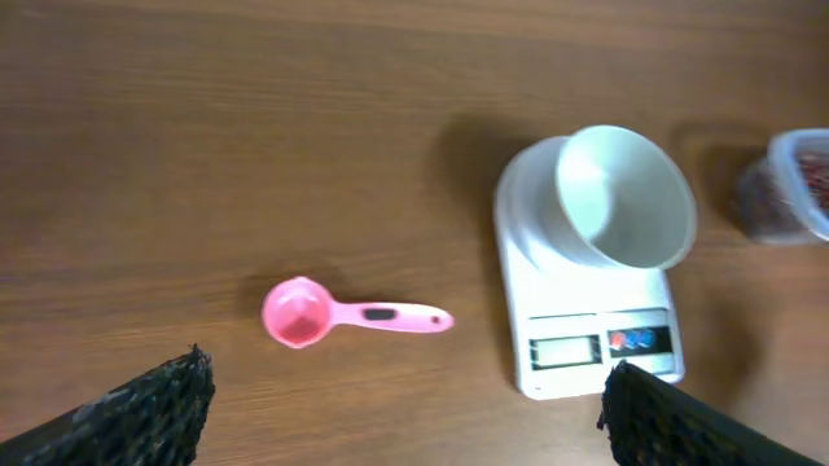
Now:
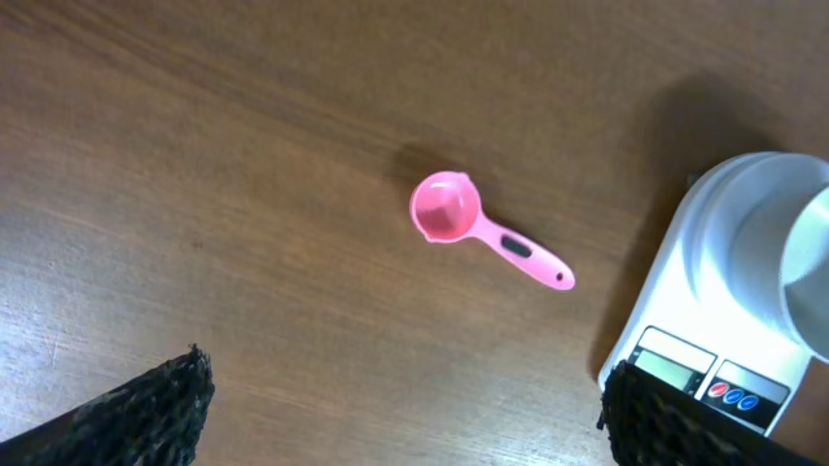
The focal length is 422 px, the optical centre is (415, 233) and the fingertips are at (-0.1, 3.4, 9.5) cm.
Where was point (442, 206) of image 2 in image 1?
[300, 313]
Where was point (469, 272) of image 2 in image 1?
[353, 358]
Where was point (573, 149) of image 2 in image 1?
[390, 213]
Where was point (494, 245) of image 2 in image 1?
[361, 322]
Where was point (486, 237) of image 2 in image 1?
[350, 319]
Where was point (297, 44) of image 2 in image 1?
[105, 244]
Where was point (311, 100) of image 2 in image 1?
[137, 282]
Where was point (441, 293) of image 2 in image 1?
[337, 391]
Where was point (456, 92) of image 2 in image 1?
[268, 217]
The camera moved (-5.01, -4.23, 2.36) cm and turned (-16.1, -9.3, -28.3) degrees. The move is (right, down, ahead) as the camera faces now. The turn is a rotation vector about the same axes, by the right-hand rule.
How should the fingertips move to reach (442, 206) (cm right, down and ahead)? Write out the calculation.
Same point in image 1: (300, 313)
Lens distortion: small
Corrected for the turn = (300, 313) rotated by (16.1, 9.3, 28.3) degrees = (374, 151)
Parallax in x = 374 - 442 = -68 px
Pixels from centre = 374 - 415 = -41 px
Depth = (focal length * move right - pixels from centre * move ahead) / parallax = (422 * (-5.01) - (-41) * 2.36) / (-68) = (-2114.22 - (-96.76)) / (-68) = -2017.46 / (-68) = 29.7 cm
Right of the camera = (x - centre x) * depth / focal length = (442 - 415) * 29.7 / 422 = 1.9 cm
Down from the camera = (y - centre y) * depth / focal length = (206 - 233) * 29.7 / 422 = -1.9 cm
From the fingertips = (right, down, depth) - fingertips = (1.9, -1.9, 29.7) - (-0.1, 3.4, 9.5) = (2.0, -5.3, 20.2) cm
Is that point where the fingertips would close? no
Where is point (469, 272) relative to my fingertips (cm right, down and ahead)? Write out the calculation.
Same point in image 1: (353, 358)
Lens distortion: small
Corrected for the turn = (353, 358) rotated by (16.1, 9.3, 28.3) degrees = (400, 214)
Parallax in x = 400 - 469 = -69 px
Pixels from centre = 400 - 415 = -15 px
Depth = (focal length * move right - pixels from centre * move ahead) / parallax = (422 * (-5.01) - (-15) * 2.36) / (-69) = (-2114.22 - (-35.4)) / (-69) = -2078.82 / (-69) = 30.1 cm
Right of the camera = (x - centre x) * depth / focal length = (469 - 415) * 30.1 / 422 = 3.9 cm
Down from the camera = (y - centre y) * depth / focal length = (272 - 233) * 30.1 / 422 = 2.8 cm
From the fingertips = (right, down, depth) - fingertips = (3.9, 2.8, 30.1) - (-0.1, 3.4, 9.5) = (4.0, -0.6, 20.6) cm
Is that point where the fingertips would close? no
